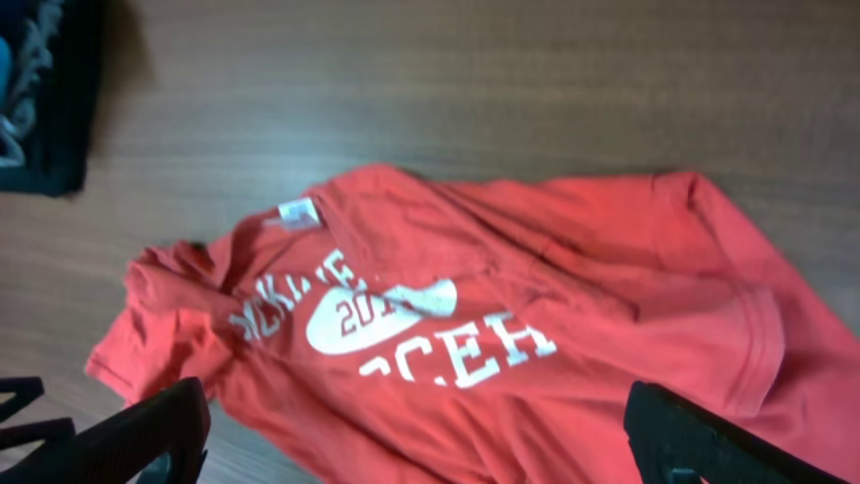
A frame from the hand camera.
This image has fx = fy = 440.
How far apart are the jaw tips and the red T-shirt located at (x=425, y=335)? Give it in inches. Format: JSON
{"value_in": 9.4}
